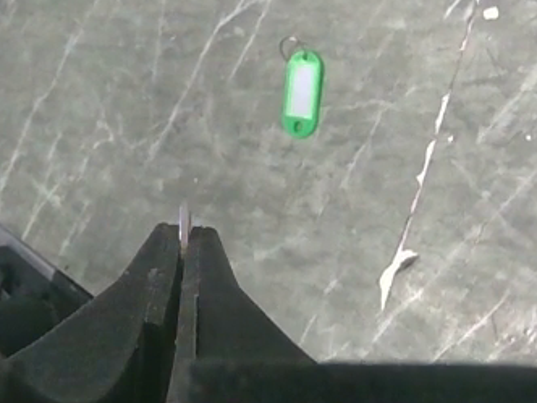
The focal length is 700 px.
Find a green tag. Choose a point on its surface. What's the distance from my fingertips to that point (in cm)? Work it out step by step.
Where the fingertips would meet: at (186, 237), depth ≈ 14.9 cm
Green tag: at (303, 63), depth ≈ 39.8 cm
Ahead = object depth - fingertip depth = 39.8 - 14.9 = 24.9 cm
Right of the fingertips ≈ 5.7 cm
Down from the fingertips ≈ -6.7 cm
Distance = sqrt(ahead^2 + right^2 + down^2) = sqrt(24.9^2 + 5.7^2 + (-6.7)^2) = 26.4 cm
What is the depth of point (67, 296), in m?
0.543
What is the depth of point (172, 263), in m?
0.115
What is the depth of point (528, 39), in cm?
31.5
